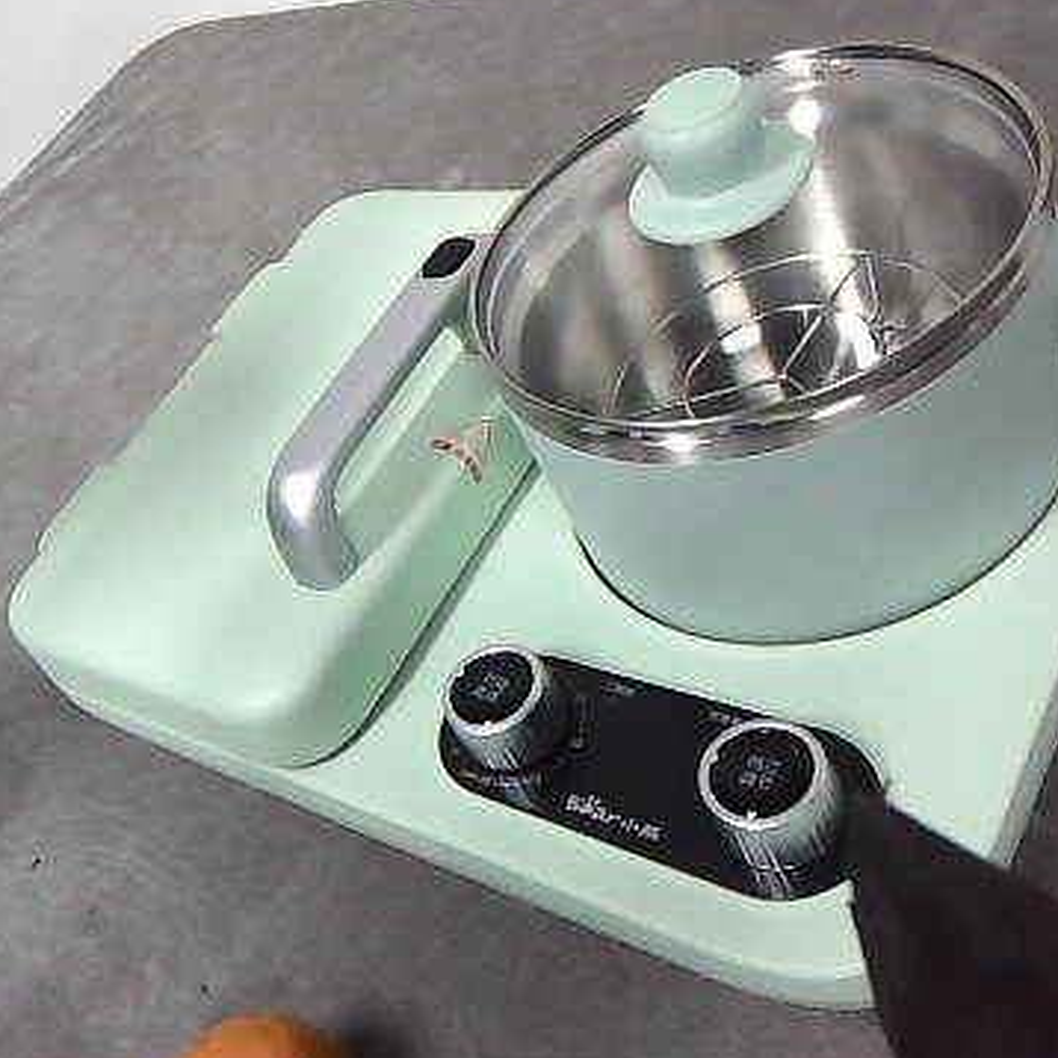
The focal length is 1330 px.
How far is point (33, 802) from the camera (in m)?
0.562
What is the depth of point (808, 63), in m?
0.391
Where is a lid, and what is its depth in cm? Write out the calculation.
Location: (772, 249)
Endpoints: (474, 311), (1048, 197)
Apparent size = sqrt((1048 - 474)^2 + (311 - 197)^2) = 585 px
Physical size ≈ 15.3 cm
Depth = focal length * physical size / apparent size = 1330 * 15.3 / 585 = 34.8 cm
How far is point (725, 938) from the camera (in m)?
0.337
